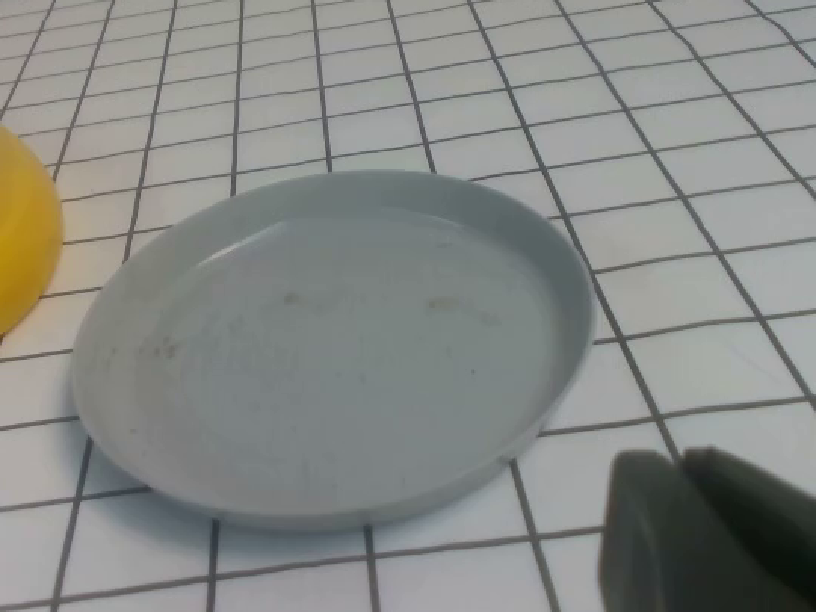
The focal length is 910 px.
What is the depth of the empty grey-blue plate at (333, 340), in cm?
33.7
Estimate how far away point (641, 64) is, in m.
0.485
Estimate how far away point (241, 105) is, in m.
0.530
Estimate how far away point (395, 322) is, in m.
0.359
